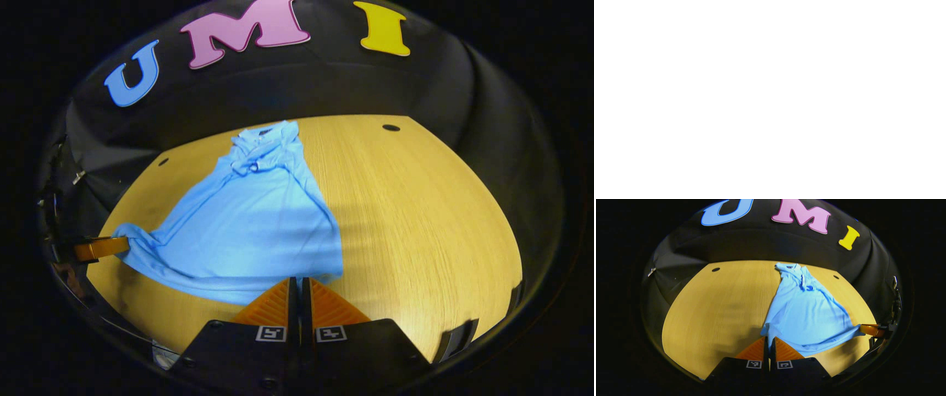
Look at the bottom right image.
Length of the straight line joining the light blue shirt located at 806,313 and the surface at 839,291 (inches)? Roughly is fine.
~11 inches

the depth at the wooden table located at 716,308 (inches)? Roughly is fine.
~9 inches

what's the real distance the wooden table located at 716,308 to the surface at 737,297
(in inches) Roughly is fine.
~3 inches

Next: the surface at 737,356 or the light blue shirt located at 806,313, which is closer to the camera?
the surface at 737,356

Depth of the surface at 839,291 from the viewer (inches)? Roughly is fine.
~14 inches

